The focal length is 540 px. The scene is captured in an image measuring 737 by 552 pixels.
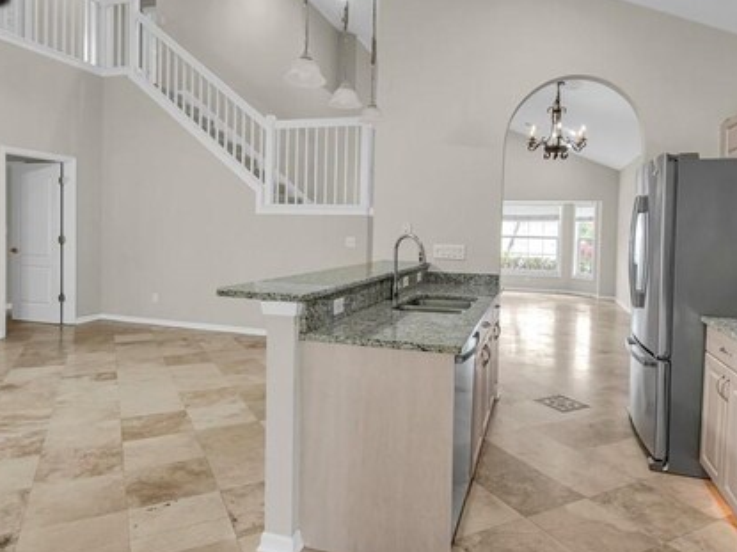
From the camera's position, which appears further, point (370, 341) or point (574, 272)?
point (574, 272)

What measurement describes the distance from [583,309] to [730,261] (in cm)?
702

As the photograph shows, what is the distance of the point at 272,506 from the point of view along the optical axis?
89.2 inches

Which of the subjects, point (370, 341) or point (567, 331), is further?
point (567, 331)

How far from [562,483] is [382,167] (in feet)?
8.96

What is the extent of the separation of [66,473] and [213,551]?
1.18 metres

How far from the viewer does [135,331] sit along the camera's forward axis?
21.9 feet

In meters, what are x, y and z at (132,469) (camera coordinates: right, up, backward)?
(-1.30, -1.06, -3.01)

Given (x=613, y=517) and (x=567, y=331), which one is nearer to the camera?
(x=613, y=517)

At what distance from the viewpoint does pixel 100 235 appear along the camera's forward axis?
7.15 m

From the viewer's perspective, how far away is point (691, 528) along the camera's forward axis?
2.52 m

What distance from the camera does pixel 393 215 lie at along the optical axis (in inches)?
177

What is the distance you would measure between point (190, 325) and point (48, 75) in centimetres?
337

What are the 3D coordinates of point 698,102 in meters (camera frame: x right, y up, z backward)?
(2.44, 1.29, -3.89)

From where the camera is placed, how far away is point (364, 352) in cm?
216

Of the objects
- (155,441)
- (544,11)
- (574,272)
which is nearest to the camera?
(155,441)

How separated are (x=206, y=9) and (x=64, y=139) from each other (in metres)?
3.28

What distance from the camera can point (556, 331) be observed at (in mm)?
7590

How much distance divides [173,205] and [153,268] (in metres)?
0.88

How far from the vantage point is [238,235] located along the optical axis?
6.57 metres

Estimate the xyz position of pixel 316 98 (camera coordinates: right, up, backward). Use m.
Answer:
(-0.84, 2.91, -8.74)

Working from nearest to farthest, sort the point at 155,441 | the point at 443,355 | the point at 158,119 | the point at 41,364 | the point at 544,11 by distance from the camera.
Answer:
1. the point at 443,355
2. the point at 155,441
3. the point at 544,11
4. the point at 41,364
5. the point at 158,119

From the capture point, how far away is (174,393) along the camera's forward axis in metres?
4.35
